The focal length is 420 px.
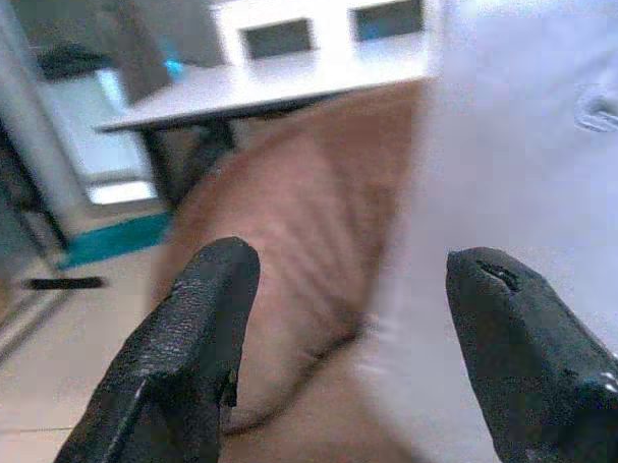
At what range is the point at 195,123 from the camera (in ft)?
2.710

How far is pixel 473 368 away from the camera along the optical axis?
86 millimetres

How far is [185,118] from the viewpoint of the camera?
2.689 feet

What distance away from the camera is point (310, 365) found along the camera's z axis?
24.71 inches

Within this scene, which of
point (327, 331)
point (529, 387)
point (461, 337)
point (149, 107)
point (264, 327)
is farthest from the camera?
point (149, 107)

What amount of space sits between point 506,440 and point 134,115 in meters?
0.929

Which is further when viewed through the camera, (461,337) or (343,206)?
(343,206)

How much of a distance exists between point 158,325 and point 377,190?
0.578 metres

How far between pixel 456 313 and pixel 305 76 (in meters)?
0.881

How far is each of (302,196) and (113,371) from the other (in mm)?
547

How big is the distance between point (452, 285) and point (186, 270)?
0.062 metres

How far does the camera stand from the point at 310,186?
2.001 ft

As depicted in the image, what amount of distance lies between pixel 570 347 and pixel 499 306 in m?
0.014

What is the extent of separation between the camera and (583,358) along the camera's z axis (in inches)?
2.42

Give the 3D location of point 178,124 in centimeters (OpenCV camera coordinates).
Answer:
(-25.7, -21.2, 82.9)

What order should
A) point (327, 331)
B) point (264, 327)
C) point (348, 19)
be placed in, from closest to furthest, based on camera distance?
1. point (264, 327)
2. point (327, 331)
3. point (348, 19)

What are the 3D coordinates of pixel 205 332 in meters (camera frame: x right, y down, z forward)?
(-0.016, 0.016, 0.065)

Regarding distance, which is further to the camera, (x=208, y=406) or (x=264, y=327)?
(x=264, y=327)

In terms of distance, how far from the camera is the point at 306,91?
79.8 centimetres

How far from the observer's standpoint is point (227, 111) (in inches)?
31.78

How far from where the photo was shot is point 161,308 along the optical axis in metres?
0.070

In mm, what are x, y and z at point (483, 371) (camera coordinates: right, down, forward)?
(35, 28, 81)

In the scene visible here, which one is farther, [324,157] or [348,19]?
[348,19]
